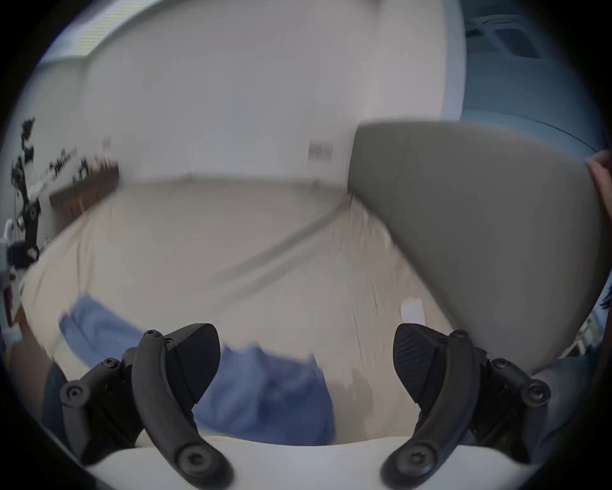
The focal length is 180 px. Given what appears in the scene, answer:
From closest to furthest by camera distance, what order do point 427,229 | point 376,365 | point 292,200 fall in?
1. point 376,365
2. point 427,229
3. point 292,200

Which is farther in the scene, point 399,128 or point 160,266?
point 399,128

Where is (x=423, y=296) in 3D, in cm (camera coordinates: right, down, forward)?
(36.4, 15.8, 47.5)

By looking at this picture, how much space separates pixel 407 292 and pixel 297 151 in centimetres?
118.2

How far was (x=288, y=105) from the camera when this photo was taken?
1.03 metres

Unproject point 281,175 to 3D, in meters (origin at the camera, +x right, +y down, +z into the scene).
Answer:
(-0.191, -0.541, 1.327)

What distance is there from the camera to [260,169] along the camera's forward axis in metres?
1.29

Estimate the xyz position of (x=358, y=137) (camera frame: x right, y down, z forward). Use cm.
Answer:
(36.5, -75.9, 109.5)

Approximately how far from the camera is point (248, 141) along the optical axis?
1158mm

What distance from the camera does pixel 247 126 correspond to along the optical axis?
109.4 cm

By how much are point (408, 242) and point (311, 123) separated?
1.06 meters

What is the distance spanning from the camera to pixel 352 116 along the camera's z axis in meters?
1.09

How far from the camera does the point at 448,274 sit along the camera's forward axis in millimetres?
406

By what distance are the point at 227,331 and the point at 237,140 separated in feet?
4.28

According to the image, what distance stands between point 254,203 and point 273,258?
47.4 centimetres

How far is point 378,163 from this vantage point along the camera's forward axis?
819mm

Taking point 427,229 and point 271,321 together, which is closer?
point 271,321

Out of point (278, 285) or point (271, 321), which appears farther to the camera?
point (278, 285)

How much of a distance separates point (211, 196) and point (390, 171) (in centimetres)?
96.1

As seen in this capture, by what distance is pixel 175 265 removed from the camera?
460mm

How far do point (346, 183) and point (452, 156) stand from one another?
1.06 m

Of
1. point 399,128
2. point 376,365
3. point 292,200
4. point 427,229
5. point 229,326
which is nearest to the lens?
point 376,365

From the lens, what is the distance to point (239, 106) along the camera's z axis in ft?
3.28
